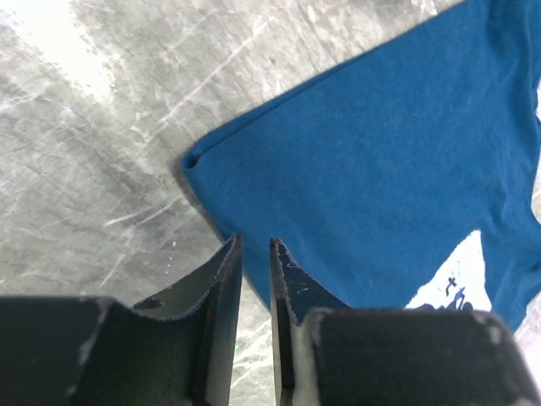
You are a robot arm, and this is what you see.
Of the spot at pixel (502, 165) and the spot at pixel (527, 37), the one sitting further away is the spot at pixel (502, 165).
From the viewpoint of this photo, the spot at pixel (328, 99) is 22.5 centimeters away.
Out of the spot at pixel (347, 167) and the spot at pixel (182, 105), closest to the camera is the spot at pixel (182, 105).
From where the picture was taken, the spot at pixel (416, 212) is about 31.9 centimeters away.
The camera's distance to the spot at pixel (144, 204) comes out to 17.6 centimeters.
